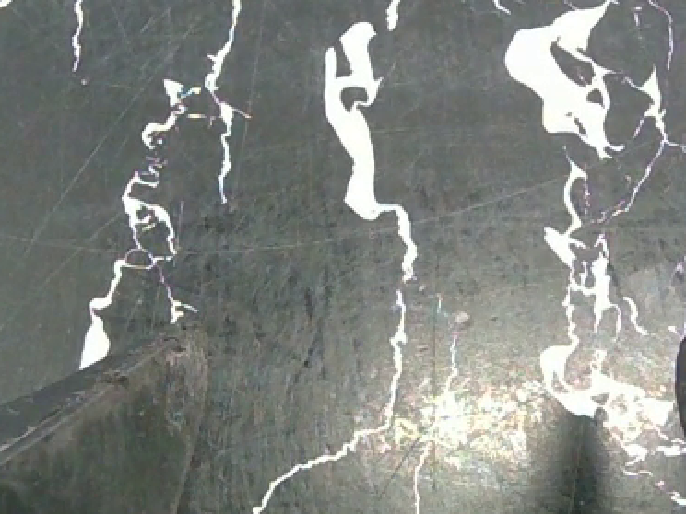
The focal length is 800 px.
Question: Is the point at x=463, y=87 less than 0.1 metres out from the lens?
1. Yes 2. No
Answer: 2. No

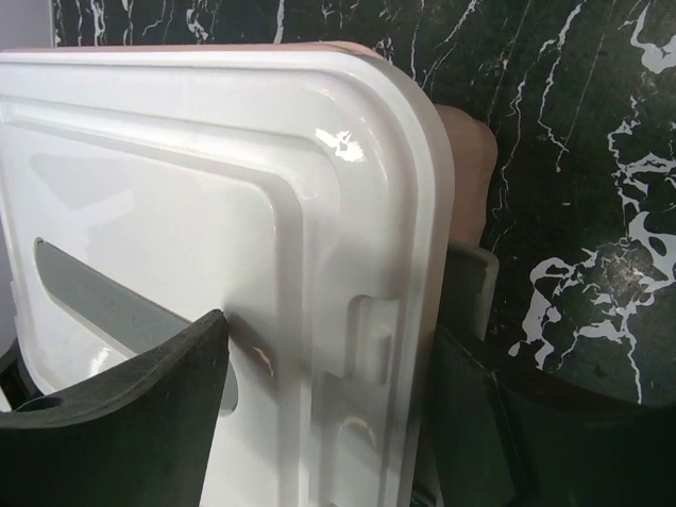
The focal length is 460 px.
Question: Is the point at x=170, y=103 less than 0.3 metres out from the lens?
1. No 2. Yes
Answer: 2. Yes

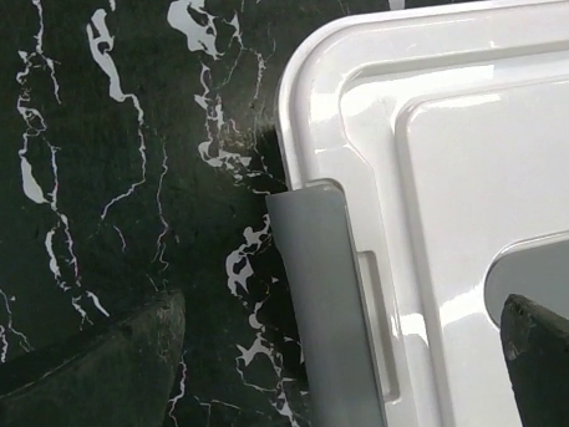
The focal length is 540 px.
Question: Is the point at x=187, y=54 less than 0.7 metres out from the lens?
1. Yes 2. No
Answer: 1. Yes

